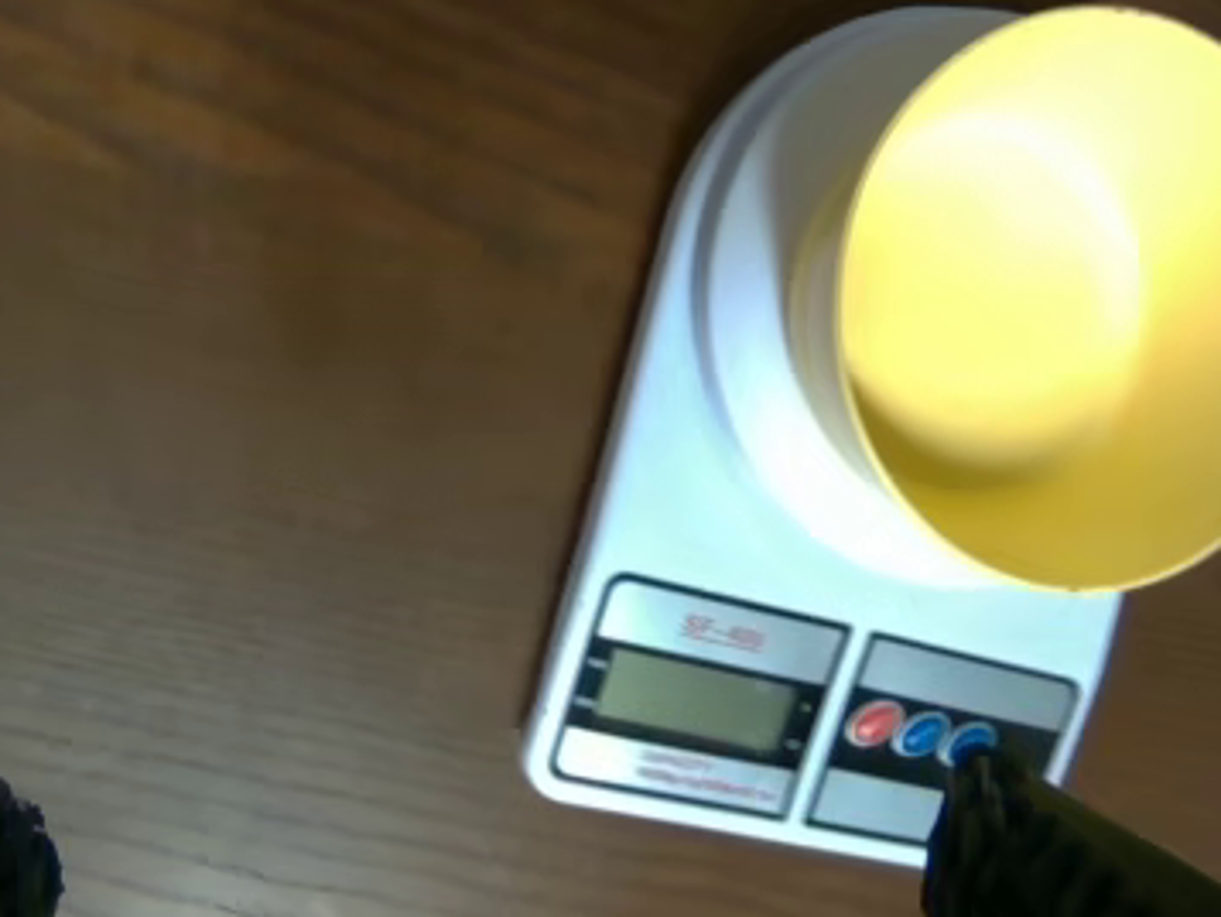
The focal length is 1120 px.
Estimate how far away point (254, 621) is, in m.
0.28
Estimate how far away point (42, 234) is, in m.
0.26
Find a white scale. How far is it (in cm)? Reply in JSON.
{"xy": [791, 651], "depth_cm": 28.5}
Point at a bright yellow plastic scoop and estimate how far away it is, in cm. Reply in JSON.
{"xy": [1085, 316], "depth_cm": 27.3}
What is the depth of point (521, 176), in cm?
28.2
